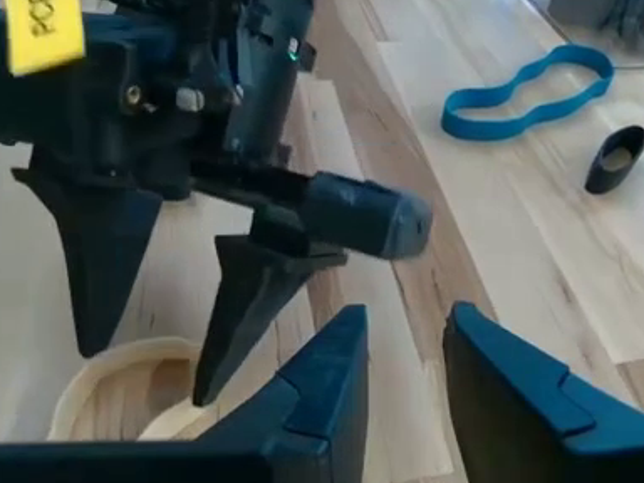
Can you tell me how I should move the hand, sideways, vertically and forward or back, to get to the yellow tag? 3.5 inches left; 2.1 inches up; 1.8 inches forward
